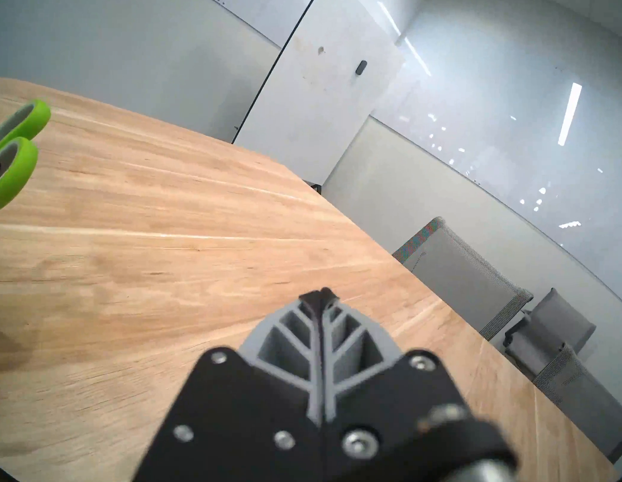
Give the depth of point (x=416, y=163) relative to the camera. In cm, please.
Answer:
265.1 cm.
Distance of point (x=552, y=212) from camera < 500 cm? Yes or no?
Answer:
Yes.
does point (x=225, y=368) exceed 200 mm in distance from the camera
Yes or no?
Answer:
No.
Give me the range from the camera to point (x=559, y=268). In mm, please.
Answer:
1941 mm.
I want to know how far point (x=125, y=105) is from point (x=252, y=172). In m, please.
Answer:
1.540 m.
